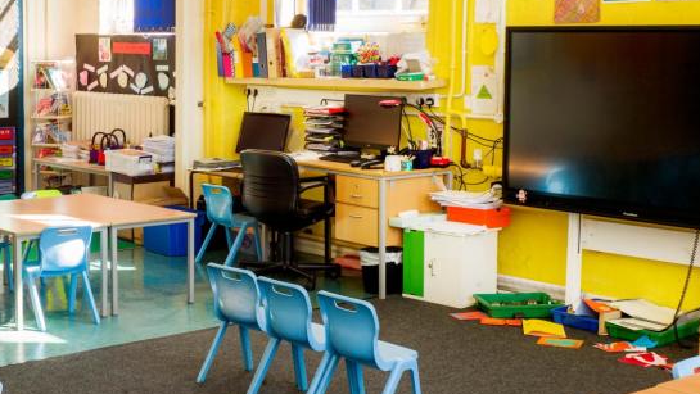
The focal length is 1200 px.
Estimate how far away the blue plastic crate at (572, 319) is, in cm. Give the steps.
Opposite edges: (552, 314), (599, 323)
Physical size ≈ 29.4 cm
Size in pixels = √((599 − 552)² + (323 − 314)²) = 48 px
Depth = focal length × physical size / size in pixels = 1200 × 29.4 / 48 = 735.0 cm
